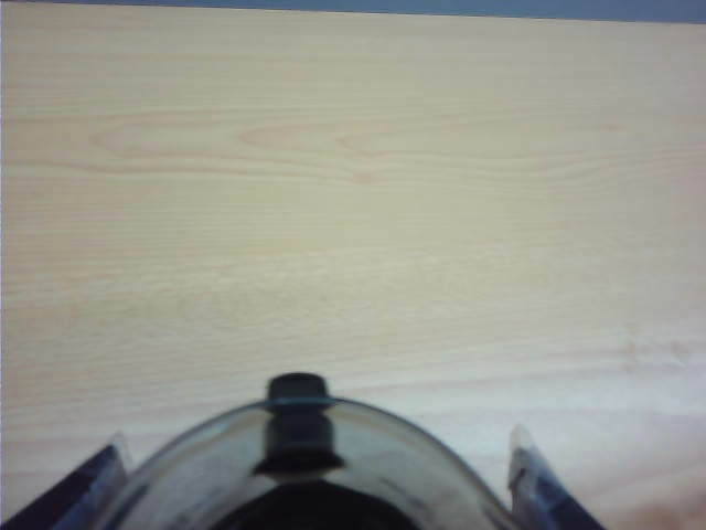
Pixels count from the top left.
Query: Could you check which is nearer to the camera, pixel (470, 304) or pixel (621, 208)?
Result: pixel (470, 304)
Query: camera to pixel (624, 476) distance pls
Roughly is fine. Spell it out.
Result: one hundred forty-one millimetres
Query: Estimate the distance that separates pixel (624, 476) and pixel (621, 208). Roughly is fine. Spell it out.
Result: one hundred forty-one millimetres
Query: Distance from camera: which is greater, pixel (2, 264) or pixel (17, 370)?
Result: pixel (2, 264)
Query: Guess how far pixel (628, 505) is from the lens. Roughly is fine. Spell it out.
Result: one hundred thirty-five millimetres
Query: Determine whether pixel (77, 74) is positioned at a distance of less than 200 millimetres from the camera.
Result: nope
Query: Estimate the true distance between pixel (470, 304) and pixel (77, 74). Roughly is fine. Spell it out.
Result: two hundred fifty-two millimetres
